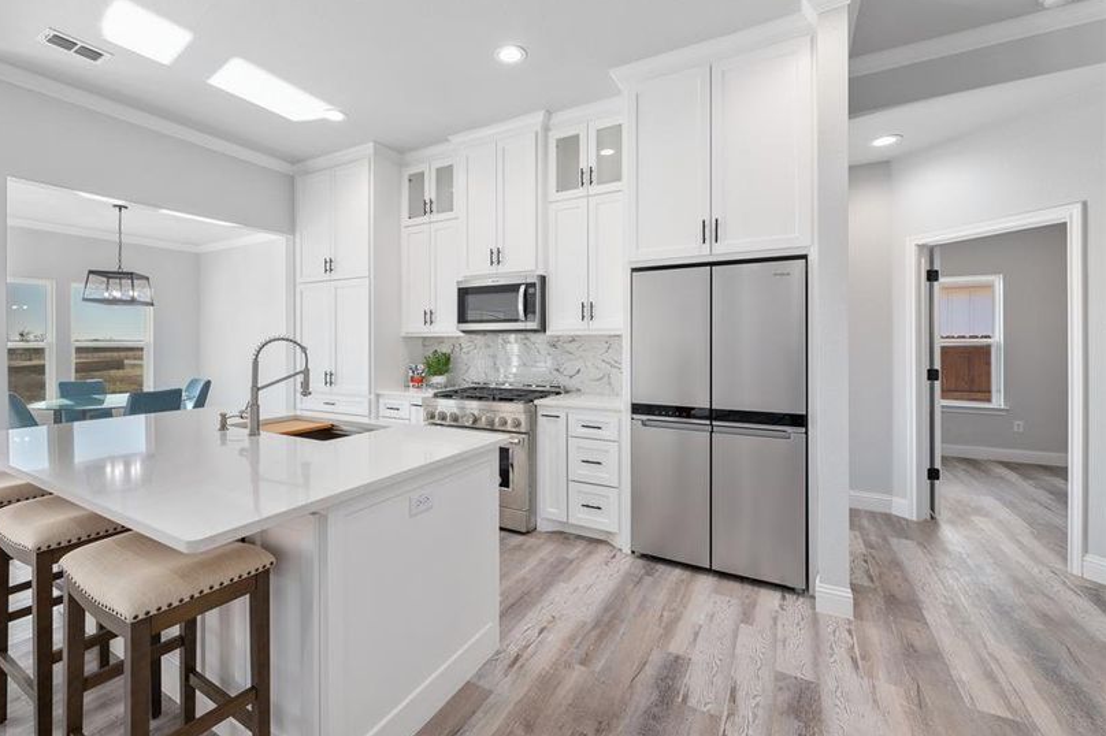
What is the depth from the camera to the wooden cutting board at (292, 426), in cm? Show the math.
Opposite edges: (260, 426), (334, 426)
Real size parallel to the image plane ≈ 35.7 cm
Size in the image = 334 − 260 = 74 px
Focal length ≈ 540 px
Distance from the camera = focal length × real size ÷ size in the image = 540 × 35.7 ÷ 74 = 260.5 cm
